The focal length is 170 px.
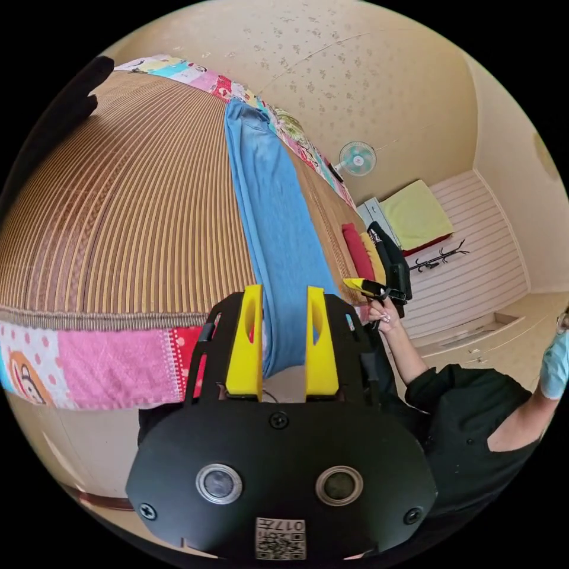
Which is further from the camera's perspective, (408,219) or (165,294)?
(408,219)

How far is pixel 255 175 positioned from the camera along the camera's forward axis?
34.7 cm

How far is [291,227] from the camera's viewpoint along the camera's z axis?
0.380 metres

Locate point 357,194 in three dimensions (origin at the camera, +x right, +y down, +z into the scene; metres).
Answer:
(1.006, -1.397, 2.092)

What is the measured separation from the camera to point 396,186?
6.370 feet

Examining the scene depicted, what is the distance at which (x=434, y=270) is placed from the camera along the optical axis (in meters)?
1.986

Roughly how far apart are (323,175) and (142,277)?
1.283m

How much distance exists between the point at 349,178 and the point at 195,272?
7.662 ft

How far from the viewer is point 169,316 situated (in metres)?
0.148

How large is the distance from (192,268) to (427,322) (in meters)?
3.084

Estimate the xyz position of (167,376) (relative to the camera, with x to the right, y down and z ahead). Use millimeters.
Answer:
(-122, 87, 130)

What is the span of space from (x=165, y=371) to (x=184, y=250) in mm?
141

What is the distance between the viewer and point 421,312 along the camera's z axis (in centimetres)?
217.0

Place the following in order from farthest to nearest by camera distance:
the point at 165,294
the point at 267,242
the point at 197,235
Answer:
the point at 267,242 > the point at 197,235 > the point at 165,294

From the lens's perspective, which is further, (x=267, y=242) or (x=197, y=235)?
(x=267, y=242)

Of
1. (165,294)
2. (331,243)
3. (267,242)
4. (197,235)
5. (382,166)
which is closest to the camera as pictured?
(165,294)

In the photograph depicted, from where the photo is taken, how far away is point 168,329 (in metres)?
0.144

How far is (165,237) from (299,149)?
1185 millimetres

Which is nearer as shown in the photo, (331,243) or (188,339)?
(188,339)

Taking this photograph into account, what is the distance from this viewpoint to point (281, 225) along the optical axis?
0.351 m

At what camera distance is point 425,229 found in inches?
70.59

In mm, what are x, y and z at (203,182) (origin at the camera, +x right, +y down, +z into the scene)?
(-147, -186, 233)

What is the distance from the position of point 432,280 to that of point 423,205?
1.141 meters
